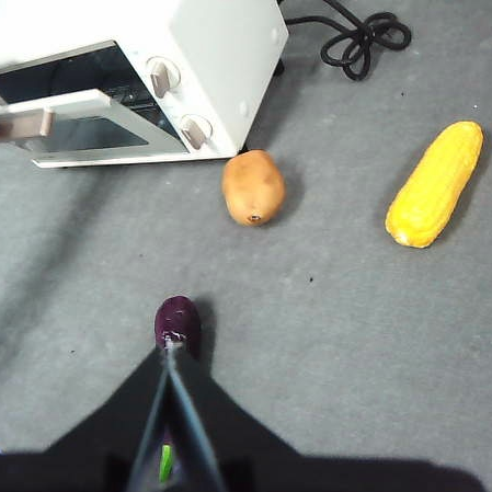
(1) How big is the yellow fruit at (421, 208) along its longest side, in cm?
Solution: 12.9
